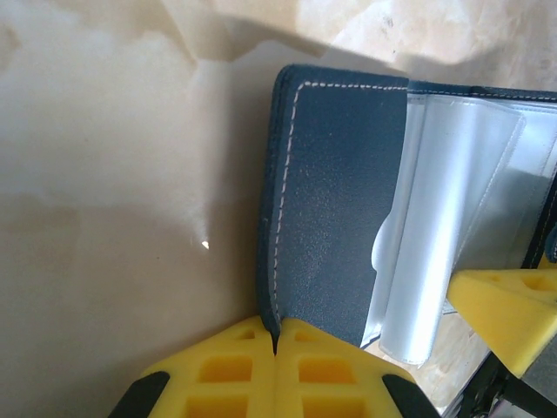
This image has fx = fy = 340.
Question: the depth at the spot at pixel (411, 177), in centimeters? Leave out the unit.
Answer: 10.9

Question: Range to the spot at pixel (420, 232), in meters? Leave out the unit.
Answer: 0.111

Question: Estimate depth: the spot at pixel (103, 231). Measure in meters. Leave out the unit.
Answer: 0.060

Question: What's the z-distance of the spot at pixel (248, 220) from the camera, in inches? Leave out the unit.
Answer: 3.2

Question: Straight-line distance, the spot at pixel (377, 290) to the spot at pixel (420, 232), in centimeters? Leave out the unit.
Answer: 2.5

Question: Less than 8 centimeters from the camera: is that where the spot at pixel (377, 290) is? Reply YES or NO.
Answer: NO

